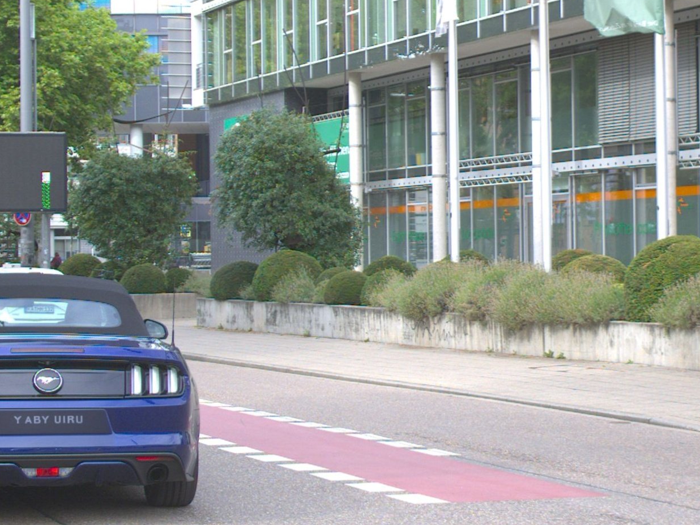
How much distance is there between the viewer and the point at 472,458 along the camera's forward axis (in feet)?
50.3

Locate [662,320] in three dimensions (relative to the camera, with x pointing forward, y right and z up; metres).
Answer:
(24.13, 3.90, -0.72)

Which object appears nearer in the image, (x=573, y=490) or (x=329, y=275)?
(x=573, y=490)

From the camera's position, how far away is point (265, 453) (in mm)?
15574

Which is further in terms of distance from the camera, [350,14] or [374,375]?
[350,14]

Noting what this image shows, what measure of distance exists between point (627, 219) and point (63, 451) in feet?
117

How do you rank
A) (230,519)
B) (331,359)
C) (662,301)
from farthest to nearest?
(331,359), (662,301), (230,519)

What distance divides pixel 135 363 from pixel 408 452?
223 inches

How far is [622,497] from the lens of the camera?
498 inches

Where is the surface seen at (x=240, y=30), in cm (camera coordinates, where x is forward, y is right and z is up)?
(6388, -358, 757)

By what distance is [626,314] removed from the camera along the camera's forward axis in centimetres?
2501

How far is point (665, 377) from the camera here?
22.8 meters

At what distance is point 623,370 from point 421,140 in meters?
30.8

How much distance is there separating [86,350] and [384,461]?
472 cm

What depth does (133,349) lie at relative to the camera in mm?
10728

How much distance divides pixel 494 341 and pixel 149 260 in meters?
21.3

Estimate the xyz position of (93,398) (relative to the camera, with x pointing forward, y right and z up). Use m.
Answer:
(10.26, -1.35, -0.71)

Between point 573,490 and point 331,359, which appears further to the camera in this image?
point 331,359

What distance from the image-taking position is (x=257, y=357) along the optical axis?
104ft

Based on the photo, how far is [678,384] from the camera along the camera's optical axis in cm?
2207

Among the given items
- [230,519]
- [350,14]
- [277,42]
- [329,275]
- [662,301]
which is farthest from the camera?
[277,42]

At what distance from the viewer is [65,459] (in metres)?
10.1

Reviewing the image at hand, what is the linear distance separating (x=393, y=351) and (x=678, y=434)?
13.7 metres
